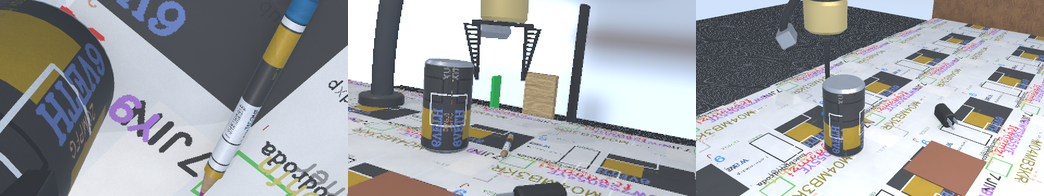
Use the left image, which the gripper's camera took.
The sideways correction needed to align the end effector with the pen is one centimetre right.
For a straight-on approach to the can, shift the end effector six centimetres left and zero centimetres up.
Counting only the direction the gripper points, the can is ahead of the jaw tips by three centimetres.
